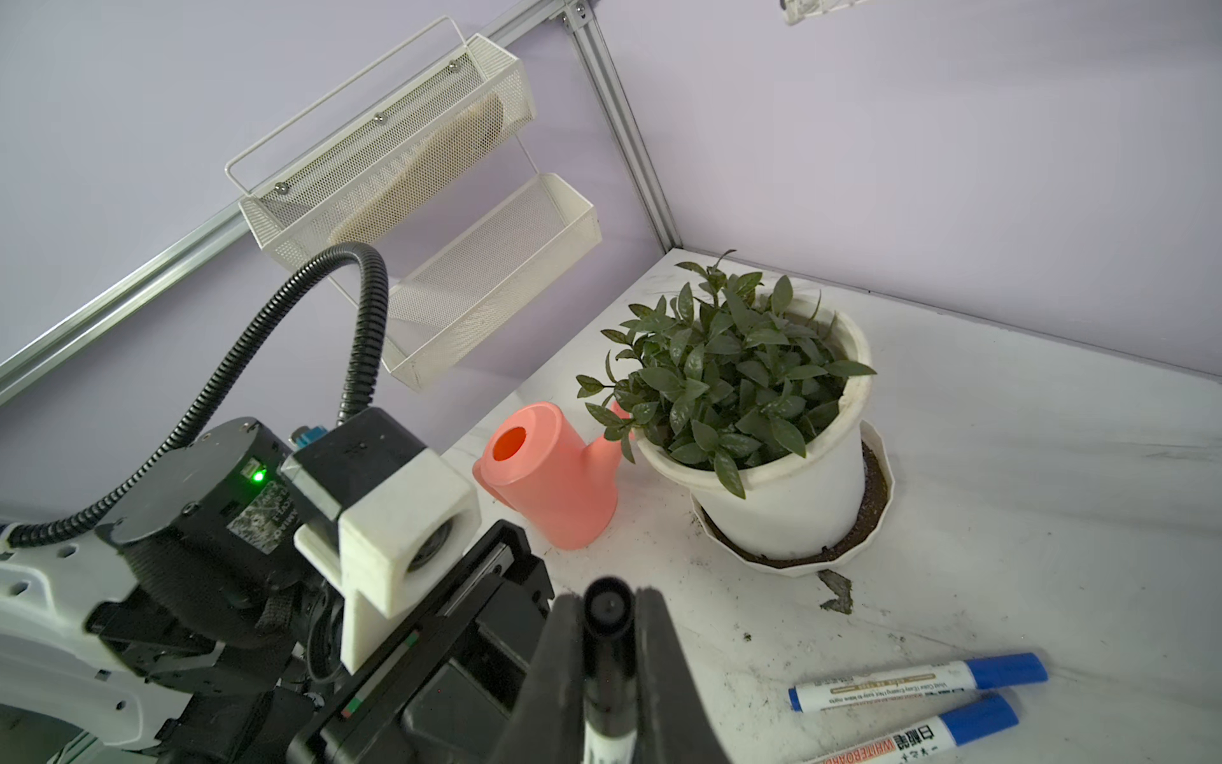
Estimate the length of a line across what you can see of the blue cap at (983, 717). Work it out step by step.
Physical size ≈ 3.4 cm
Edge pixels: (950, 732), (1010, 706)
Size in pixels = √((1010 − 950)² + (732 − 706)²) = 65 px
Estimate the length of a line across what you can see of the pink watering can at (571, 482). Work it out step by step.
Physical size ≈ 14.3 cm
Edge pixels: (499, 428), (612, 513)
Size in pixels = √((612 − 499)² + (513 − 428)²) = 141 px
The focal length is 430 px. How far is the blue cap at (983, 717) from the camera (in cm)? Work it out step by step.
Depth = focal length × physical size ÷ size in pixels = 430 × 3.4 ÷ 65 = 22.5 cm
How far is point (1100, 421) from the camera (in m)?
0.31
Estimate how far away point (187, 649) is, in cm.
20.9
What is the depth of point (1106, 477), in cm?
28.4
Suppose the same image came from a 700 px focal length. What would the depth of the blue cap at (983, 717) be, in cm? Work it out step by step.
Depth = focal length × physical size ÷ size in pixels = 700 × 3.4 ÷ 65 = 36.6 cm
